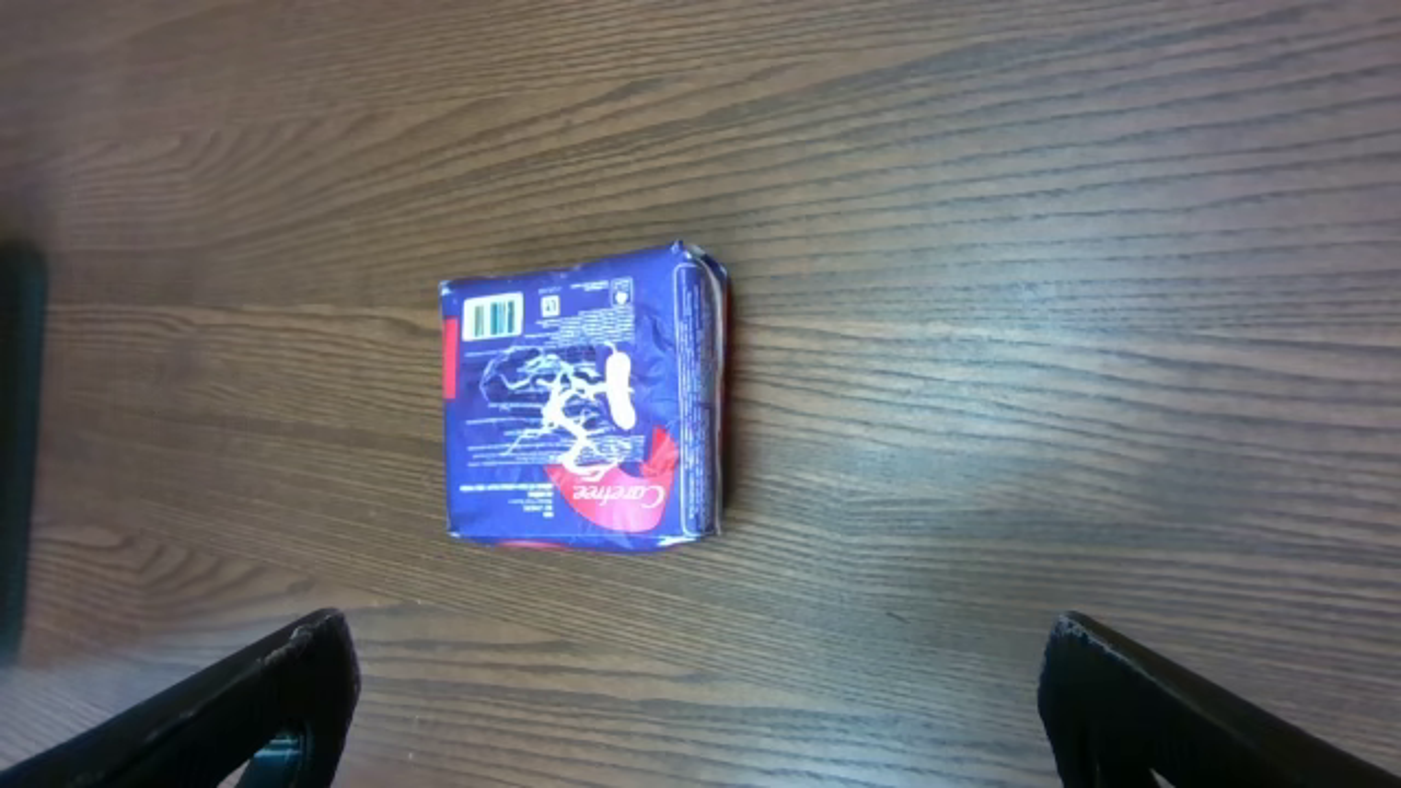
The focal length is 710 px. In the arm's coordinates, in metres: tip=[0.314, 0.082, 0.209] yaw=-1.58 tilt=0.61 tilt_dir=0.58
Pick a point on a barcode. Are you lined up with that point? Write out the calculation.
Barcode: pixel (493, 316)
Going straight down, the gripper lands at: (884, 507)
Gap right in the image ≈ -0.161 m
Gap up in the image ≈ 0.082 m
Image right, in the arm's axes = (cos(yaw), sin(yaw)) = (cos(-1.58), sin(-1.58)) = (-0.009, -1.000)
Image up, in the arm's axes = (-sin(yaw), cos(yaw)) = (1.000, -0.009)
Move = gap right × image right + gap up × image up = -0.161 × (-0.009, -1.000) + 0.082 × (1.000, -0.009) = (0.083, 0.160) m
Goal = tip + move = (0.314, 0.082) + (0.083, 0.160) = (0.397, 0.242) m
Distance to move = √(0.083² + 0.160²) = 0.180 m
Lined up (within 0.02 m)? 0.180 ≥ 0.02, so no
